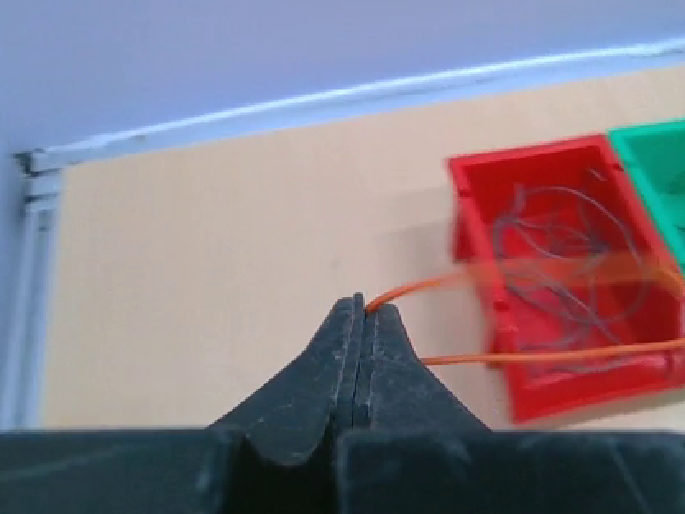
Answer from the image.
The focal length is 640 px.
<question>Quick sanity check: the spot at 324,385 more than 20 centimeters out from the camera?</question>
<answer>No.</answer>
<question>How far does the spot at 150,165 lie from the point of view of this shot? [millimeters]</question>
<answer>About 584 millimeters.</answer>
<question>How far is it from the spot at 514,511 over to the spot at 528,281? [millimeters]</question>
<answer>About 462 millimeters.</answer>
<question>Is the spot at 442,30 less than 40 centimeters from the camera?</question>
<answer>No.</answer>
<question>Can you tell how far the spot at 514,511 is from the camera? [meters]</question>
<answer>About 0.031 meters.</answer>
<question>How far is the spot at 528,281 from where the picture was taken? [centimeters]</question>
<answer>About 47.4 centimeters.</answer>
